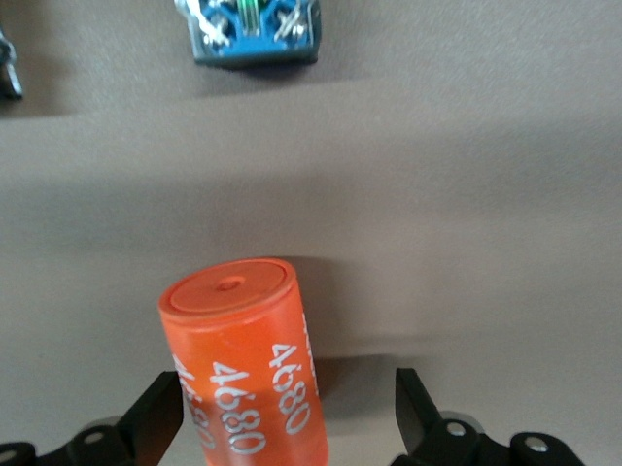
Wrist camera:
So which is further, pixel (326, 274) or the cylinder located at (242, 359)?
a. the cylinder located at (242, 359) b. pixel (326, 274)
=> b.
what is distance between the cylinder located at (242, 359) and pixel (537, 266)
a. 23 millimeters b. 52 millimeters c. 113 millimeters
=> c.
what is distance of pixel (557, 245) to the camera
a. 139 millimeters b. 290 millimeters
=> a.
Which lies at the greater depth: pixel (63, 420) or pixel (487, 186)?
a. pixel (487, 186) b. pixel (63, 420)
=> b.
